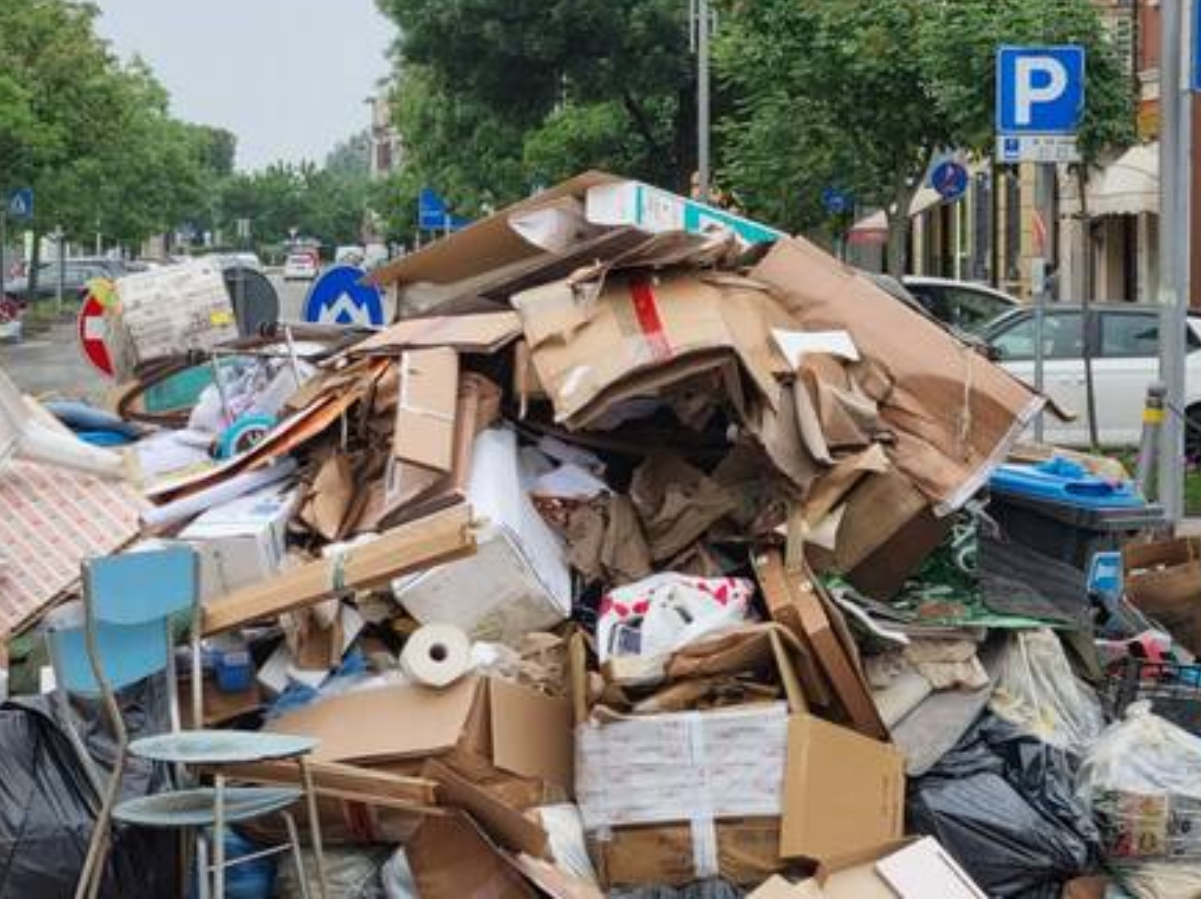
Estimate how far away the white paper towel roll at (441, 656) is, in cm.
660.0
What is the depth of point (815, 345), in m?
7.67
